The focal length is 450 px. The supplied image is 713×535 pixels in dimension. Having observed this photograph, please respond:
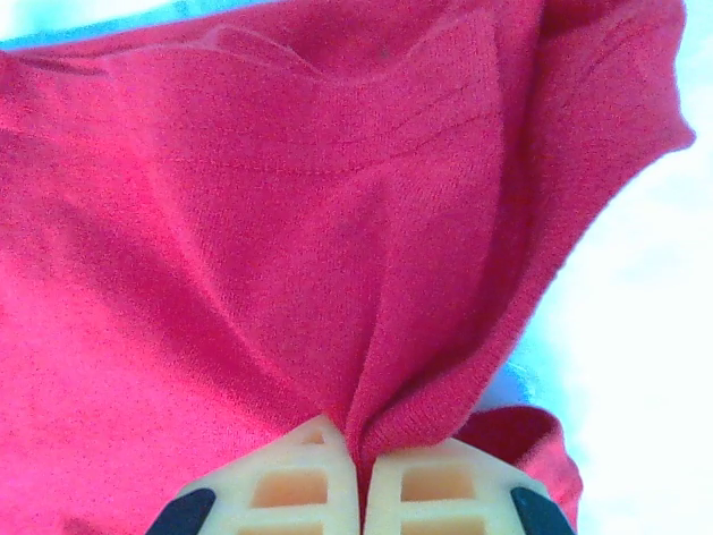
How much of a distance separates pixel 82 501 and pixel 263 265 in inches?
4.27

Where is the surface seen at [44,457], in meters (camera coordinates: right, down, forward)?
(-0.110, 0.067, 0.153)

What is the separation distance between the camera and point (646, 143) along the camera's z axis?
13.1 cm

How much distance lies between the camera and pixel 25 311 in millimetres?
144

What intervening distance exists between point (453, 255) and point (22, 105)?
142mm

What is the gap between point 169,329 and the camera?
0.144m

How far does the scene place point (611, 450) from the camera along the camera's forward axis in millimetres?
167

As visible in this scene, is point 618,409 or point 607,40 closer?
point 607,40

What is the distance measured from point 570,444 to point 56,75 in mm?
218

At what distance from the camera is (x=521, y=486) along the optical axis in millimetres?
64

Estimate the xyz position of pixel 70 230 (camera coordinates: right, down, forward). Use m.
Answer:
(-0.093, -0.012, 0.143)

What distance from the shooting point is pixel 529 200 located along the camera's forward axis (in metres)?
0.136

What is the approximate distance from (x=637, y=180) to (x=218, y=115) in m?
0.137

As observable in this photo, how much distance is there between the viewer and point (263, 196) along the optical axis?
138mm

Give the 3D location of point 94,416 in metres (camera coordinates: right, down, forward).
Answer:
(-0.091, 0.052, 0.152)

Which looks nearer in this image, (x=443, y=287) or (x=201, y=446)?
(x=443, y=287)

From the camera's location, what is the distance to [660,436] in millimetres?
167

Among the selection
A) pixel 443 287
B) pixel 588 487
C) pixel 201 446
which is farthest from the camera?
pixel 588 487

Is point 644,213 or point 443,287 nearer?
point 443,287

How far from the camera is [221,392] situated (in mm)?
143

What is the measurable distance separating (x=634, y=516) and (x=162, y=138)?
219mm

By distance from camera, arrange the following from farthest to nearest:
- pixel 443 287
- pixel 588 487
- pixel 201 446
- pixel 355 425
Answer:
pixel 588 487
pixel 201 446
pixel 443 287
pixel 355 425

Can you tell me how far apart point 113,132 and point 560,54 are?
5.48 inches
